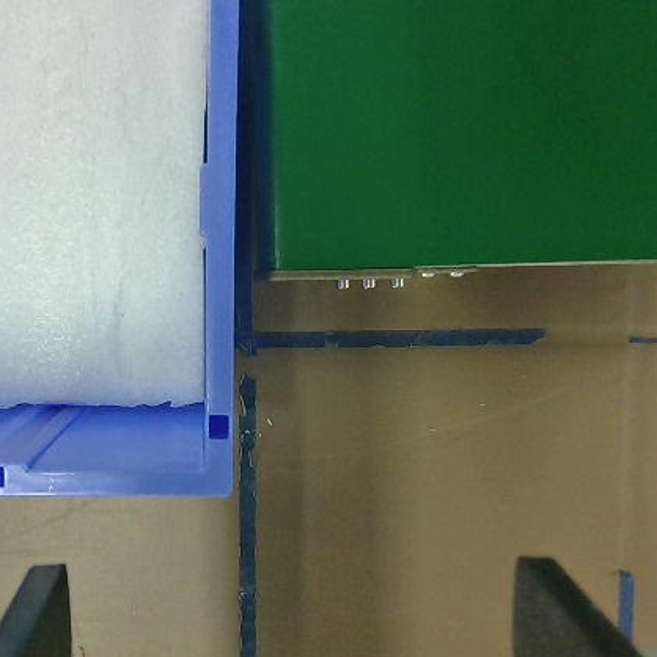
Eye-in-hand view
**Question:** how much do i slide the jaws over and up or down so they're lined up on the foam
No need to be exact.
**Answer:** Left: 4 inches, up: 7 inches

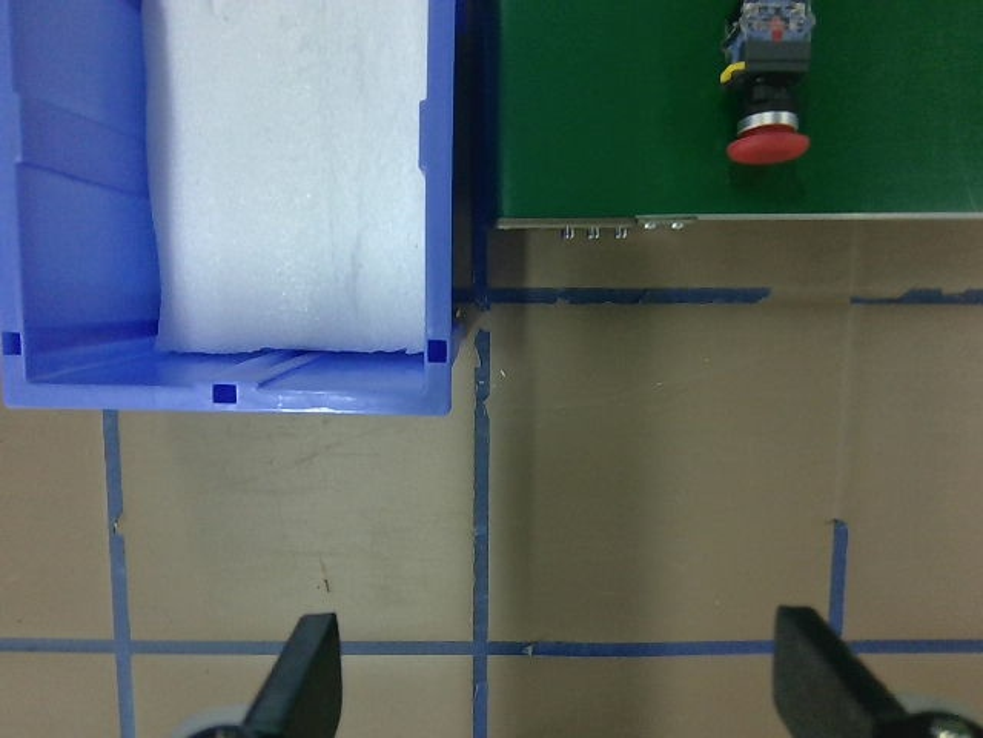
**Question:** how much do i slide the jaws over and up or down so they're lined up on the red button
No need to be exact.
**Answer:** Right: 5 inches, up: 6 inches

